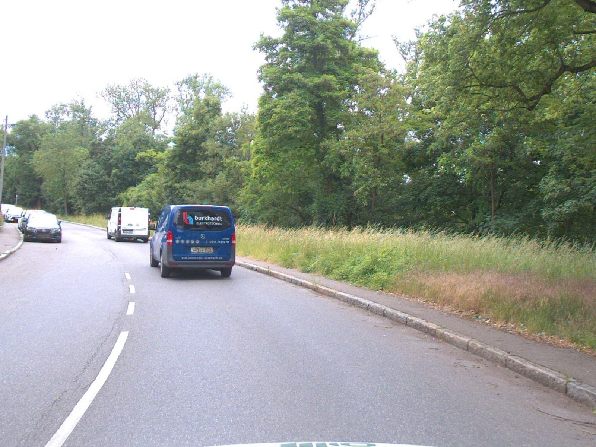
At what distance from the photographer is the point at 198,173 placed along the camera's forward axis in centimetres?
4718

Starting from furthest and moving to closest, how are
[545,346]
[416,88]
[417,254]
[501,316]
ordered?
[417,254] → [416,88] → [501,316] → [545,346]

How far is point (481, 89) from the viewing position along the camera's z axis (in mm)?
12869

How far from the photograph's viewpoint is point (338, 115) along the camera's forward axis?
98.7 feet

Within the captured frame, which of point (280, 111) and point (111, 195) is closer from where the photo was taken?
point (280, 111)

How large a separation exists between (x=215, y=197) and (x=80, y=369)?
3681cm

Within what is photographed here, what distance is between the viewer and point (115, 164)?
2999 inches

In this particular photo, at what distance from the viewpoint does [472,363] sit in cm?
672

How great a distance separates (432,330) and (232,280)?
26.8 feet

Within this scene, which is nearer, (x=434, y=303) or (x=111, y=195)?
(x=434, y=303)

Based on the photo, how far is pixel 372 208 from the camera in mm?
30864

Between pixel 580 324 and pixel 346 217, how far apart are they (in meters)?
29.5

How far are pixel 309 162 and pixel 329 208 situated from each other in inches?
127

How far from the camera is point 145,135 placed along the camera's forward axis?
77.6 metres

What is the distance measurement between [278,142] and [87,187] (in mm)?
51017

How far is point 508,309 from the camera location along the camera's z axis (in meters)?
9.18

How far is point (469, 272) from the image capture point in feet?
35.5

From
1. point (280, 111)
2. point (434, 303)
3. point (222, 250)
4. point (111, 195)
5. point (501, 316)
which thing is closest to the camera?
point (501, 316)

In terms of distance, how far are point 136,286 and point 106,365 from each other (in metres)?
7.60

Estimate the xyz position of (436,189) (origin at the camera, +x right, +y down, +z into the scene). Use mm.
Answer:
(6410, -1501, 27888)

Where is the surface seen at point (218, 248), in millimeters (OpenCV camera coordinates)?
(-1989, 596, 15059)

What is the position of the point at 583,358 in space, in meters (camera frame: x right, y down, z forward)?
(3.17, 1.43, 6.69)

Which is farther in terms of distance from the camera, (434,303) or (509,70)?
(509,70)
